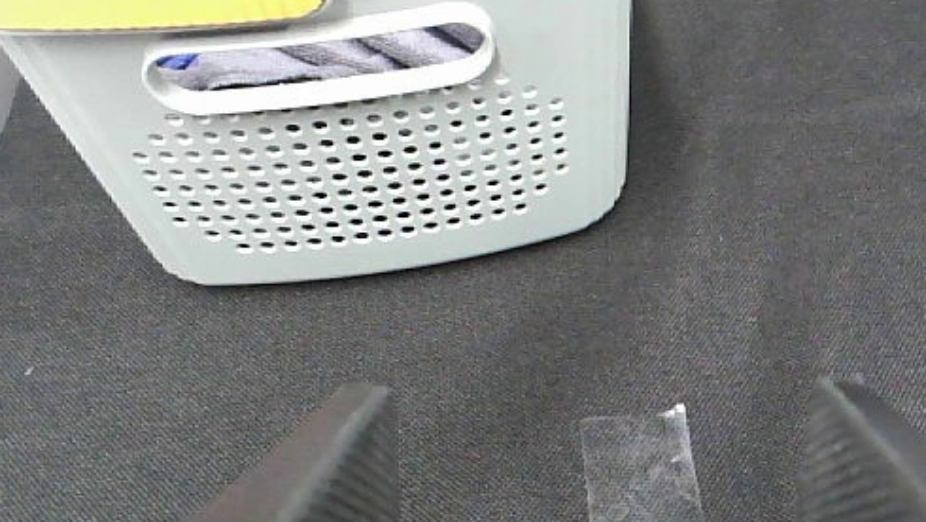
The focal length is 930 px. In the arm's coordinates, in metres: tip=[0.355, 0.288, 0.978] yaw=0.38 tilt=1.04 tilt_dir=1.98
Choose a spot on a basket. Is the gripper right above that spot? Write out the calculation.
Basket: pixel (482, 152)
Where the gripper would land: below the picture
Offset right in the picture ≈ -0.051 m
Offset up in the picture ≈ 0.210 m
Picture right, in the arm's axes = (cos(yaw), sin(yaw)) = (cos(0.38), sin(0.38)) = (0.929, 0.371)
Picture up, in the arm's axes = (-sin(yaw), cos(yaw)) = (-0.371, 0.929)
Move = offset right × picture right + offset up × picture up = -0.051 × (0.929, 0.371) + 0.210 × (-0.371, 0.929) = (-0.125, 0.176) m
New position = tip + move = (0.355, 0.288) + (-0.125, 0.176) = (0.230, 0.464) m
Length of the move = √((-0.125)² + 0.176²) = 0.216 m
Lined up (within 0.02 m)? 0.216 ≥ 0.02, so no
